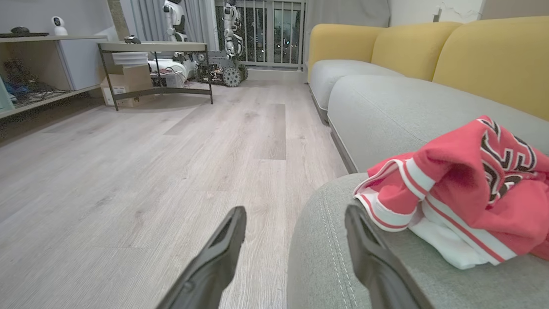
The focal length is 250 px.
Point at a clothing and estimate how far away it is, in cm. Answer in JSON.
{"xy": [476, 191], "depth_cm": 17.9}
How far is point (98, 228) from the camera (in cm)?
77.7
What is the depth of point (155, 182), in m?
1.025
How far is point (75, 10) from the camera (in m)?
2.075
